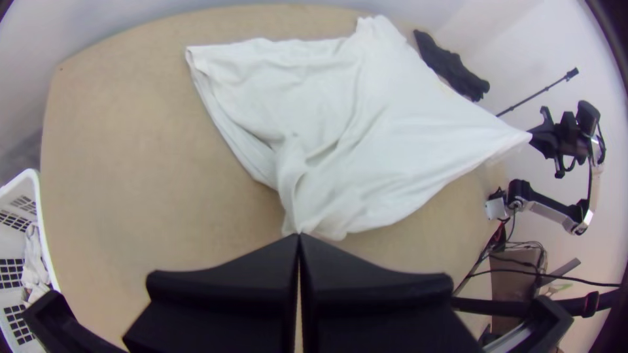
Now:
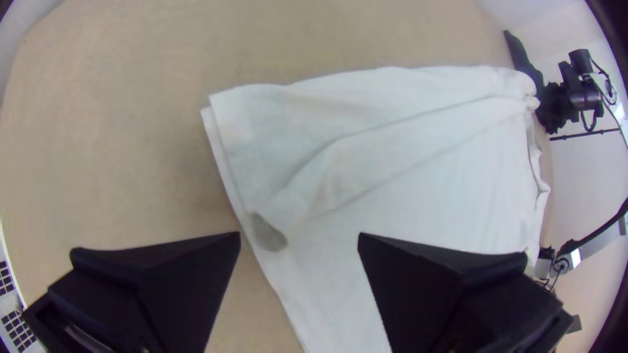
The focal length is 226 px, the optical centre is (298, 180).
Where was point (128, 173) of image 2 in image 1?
[157, 130]
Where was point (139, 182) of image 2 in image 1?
[162, 133]
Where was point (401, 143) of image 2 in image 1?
[295, 107]
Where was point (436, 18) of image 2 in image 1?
[329, 38]
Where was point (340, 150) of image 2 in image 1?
[259, 113]
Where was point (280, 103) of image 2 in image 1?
[229, 96]
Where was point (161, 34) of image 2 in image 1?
[169, 70]
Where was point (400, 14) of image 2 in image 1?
[298, 42]
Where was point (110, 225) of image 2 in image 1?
[143, 157]
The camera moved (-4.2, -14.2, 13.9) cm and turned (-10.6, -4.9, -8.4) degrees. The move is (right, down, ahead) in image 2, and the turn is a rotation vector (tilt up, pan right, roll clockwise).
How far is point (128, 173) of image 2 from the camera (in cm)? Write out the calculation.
Same point in image 1: (157, 130)
Lens distortion: too large to triangulate
Depth by eye ≈ 12.5 cm
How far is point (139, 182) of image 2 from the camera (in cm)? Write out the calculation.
Same point in image 1: (162, 133)
Lens distortion: too large to triangulate
Depth by eye ≈ 12.7 cm
